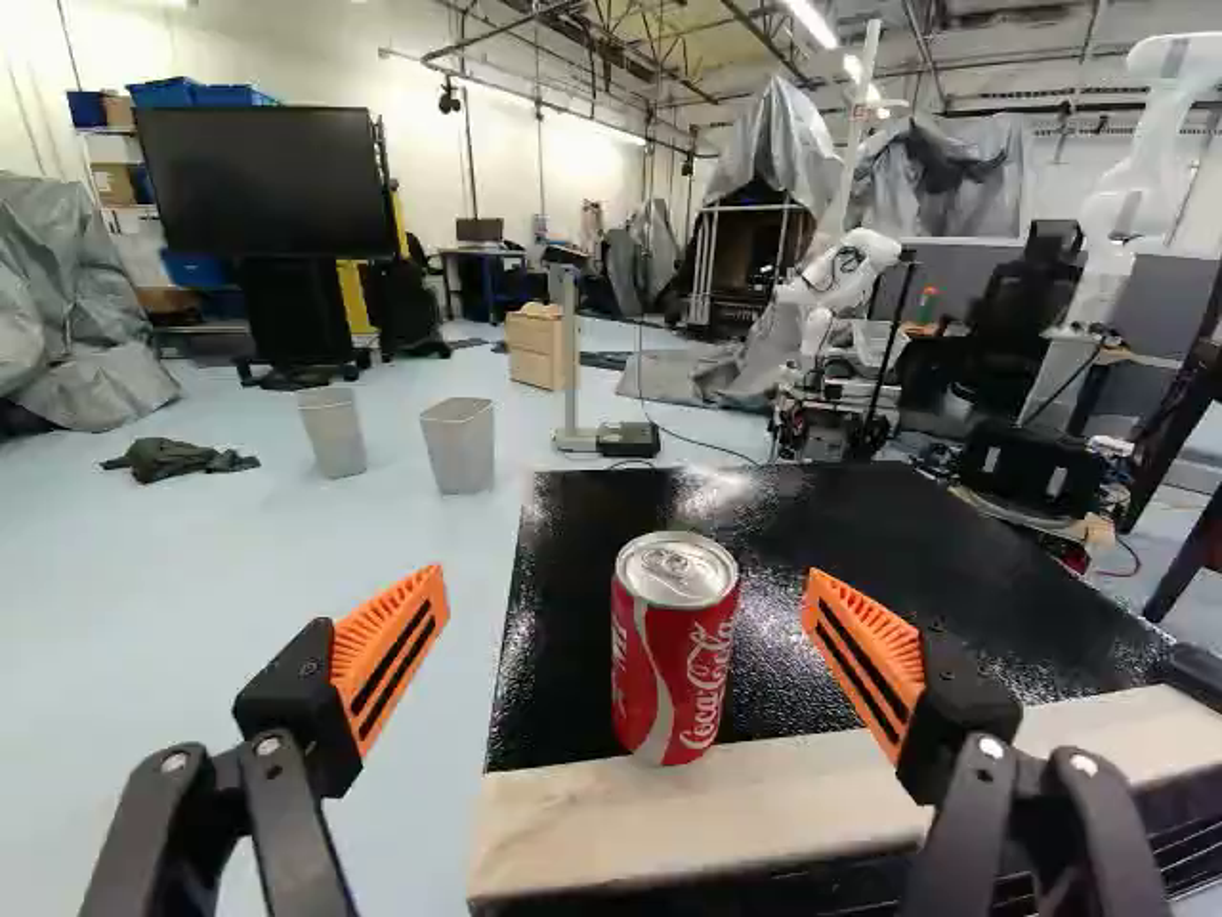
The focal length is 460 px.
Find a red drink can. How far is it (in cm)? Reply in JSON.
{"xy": [673, 661], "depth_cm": 19.9}
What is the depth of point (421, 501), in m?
2.065
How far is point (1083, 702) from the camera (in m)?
0.264
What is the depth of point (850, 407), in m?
2.195
